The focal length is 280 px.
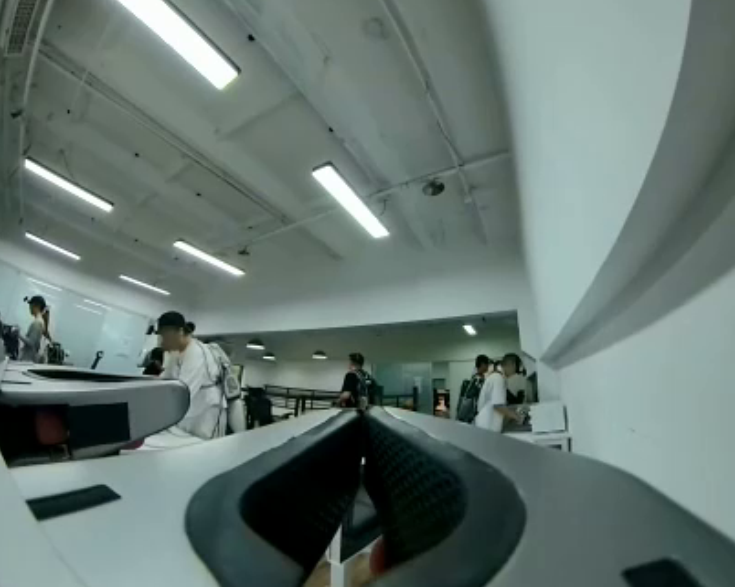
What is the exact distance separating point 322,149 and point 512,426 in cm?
338.3

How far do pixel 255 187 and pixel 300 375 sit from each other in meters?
4.191

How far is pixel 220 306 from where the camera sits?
6.051 metres

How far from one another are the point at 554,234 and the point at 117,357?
25.469 ft

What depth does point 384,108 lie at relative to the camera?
1980 millimetres

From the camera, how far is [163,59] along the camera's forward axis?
1508 millimetres

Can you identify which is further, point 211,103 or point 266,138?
point 266,138

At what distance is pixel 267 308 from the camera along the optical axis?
5199 mm

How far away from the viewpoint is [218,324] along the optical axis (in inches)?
232.40

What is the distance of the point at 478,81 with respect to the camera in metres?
1.544

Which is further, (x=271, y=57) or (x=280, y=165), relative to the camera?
(x=280, y=165)

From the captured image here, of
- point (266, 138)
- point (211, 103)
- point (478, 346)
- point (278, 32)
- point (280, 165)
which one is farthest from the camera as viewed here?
point (478, 346)

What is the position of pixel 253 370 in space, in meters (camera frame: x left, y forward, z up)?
(2.810, 6.482, -1.927)

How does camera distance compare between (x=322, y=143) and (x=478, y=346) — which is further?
(x=478, y=346)

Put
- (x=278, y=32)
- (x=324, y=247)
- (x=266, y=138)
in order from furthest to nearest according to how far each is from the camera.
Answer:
1. (x=324, y=247)
2. (x=266, y=138)
3. (x=278, y=32)

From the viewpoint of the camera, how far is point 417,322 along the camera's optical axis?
387.3cm

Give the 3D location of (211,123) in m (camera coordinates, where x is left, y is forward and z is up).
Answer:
(1.530, 2.184, 1.632)

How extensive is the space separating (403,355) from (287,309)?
2481 millimetres

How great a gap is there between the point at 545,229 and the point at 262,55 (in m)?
2.306

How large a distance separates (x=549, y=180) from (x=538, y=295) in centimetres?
150.3

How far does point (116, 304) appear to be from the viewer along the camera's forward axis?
5006mm

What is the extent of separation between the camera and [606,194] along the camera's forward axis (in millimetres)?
492

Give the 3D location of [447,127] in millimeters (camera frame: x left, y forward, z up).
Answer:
(-648, 1956, 1336)
